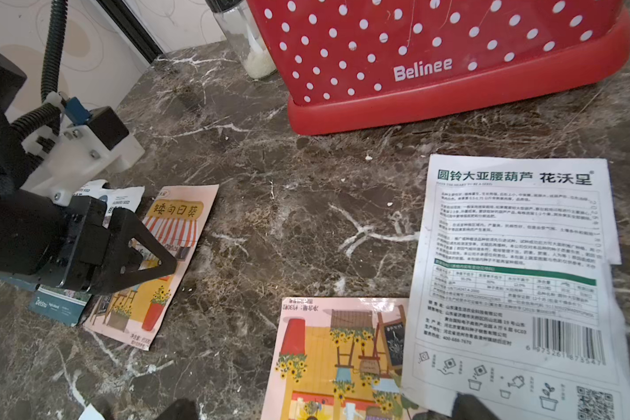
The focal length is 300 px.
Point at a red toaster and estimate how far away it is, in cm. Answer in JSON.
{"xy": [388, 52], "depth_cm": 22.4}
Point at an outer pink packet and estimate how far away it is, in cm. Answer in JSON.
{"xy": [126, 315], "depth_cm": 30.1}
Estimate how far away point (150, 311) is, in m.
0.291
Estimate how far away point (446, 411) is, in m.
0.167
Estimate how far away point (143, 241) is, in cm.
26.1
